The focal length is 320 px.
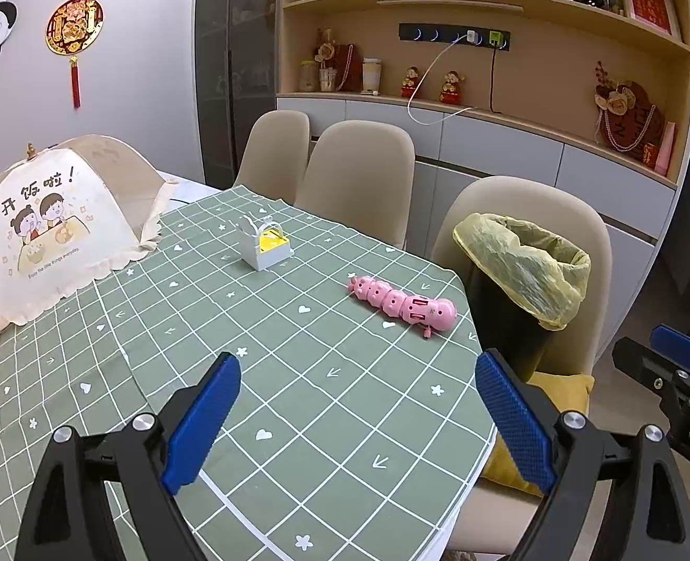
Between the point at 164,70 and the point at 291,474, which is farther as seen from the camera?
the point at 164,70

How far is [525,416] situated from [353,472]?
0.213 meters

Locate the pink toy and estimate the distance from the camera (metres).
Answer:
(402, 307), 0.382 metres

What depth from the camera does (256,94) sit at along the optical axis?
141.9 cm

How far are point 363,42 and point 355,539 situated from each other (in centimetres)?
168.2

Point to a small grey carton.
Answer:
(266, 247)

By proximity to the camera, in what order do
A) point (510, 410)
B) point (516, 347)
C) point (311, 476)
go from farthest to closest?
point (516, 347)
point (311, 476)
point (510, 410)

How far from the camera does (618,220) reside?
72.3 cm

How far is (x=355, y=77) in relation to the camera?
1.325 meters

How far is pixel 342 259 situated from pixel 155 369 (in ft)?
1.044

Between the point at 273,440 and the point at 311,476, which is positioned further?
the point at 273,440

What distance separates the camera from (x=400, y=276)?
47.0 centimetres

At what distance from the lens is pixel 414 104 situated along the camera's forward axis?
3.231ft

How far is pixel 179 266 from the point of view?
18.82 inches

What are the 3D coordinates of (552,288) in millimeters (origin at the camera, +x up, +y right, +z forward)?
(-13, 280, 370)

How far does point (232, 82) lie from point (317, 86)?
55.2cm

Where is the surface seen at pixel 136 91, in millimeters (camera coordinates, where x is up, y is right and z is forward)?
(1133, -1288, 1394)

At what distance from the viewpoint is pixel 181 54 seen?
148.2cm

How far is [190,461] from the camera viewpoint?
70mm

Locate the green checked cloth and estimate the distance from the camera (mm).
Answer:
[308,356], 343 mm

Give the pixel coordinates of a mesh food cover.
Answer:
(57, 231)
